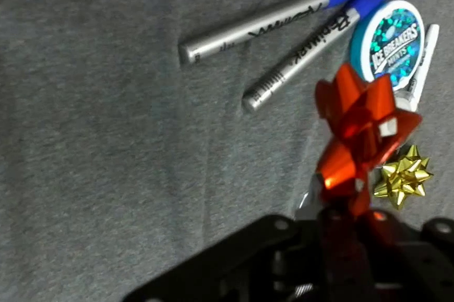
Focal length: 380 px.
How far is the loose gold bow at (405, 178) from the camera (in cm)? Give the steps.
True span ≈ 6.6 cm
Opposite edges: (385, 198), (427, 157)
Span in the image = √((427 - 385)² + (198 - 157)²) = 59 px
Depth = focal length · true span / span in the image = 380 · 6.6 / 59 = 42.5 cm
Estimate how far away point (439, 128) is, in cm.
45.9
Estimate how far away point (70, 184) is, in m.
0.243
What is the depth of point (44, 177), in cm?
23.3
